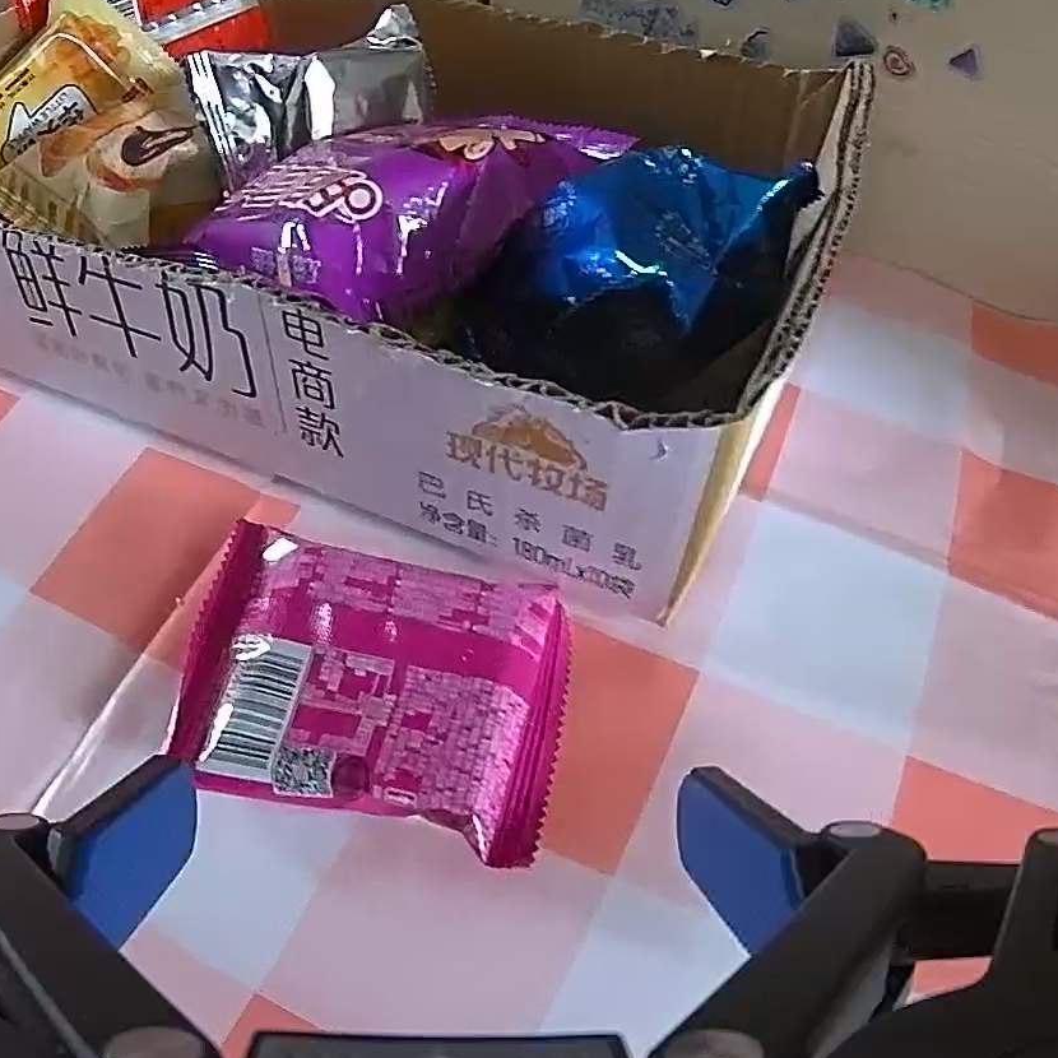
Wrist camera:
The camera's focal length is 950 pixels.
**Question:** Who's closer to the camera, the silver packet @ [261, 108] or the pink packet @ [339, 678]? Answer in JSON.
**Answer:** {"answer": "pink packet"}

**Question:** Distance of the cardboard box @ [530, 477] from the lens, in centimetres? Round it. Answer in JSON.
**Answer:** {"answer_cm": 20}

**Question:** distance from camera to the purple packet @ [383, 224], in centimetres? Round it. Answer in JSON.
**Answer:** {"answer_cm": 21}

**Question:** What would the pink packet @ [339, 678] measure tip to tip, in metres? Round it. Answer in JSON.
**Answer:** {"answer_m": 0.08}

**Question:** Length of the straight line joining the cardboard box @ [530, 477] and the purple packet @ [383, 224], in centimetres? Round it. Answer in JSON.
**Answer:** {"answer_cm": 7}

